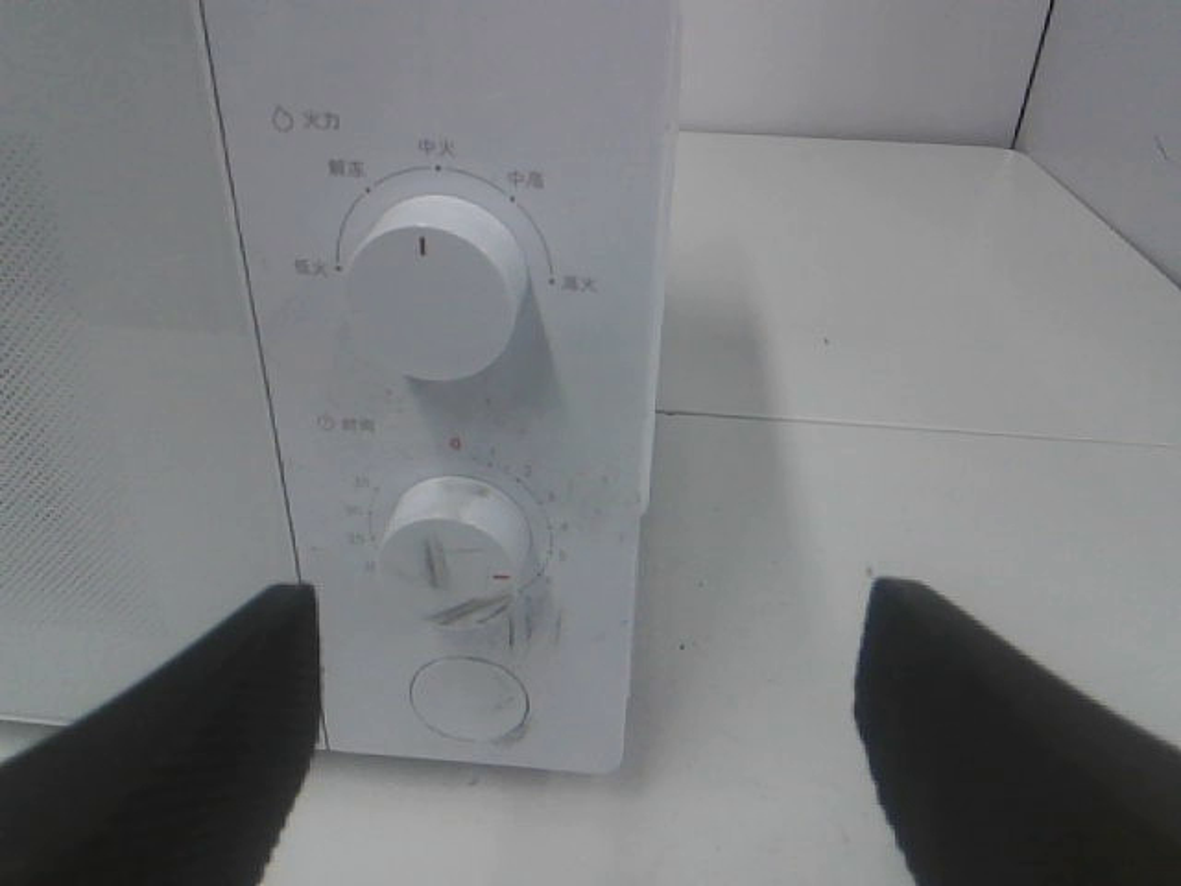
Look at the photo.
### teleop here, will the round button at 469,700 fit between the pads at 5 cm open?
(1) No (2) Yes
(2) Yes

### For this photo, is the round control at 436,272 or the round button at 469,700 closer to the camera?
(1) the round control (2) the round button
(1) the round control

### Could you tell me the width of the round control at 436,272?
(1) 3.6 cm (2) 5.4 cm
(1) 3.6 cm

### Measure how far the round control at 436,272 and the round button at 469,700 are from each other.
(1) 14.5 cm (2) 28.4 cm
(1) 14.5 cm

